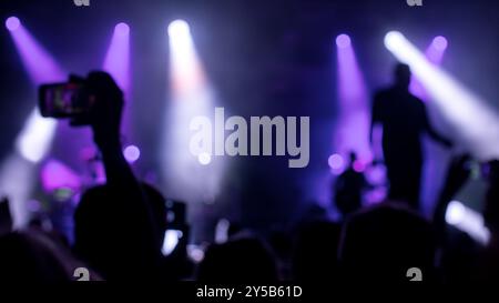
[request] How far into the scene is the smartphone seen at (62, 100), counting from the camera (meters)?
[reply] 1.96 m.
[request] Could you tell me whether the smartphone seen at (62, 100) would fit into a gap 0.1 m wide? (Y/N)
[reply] Y.
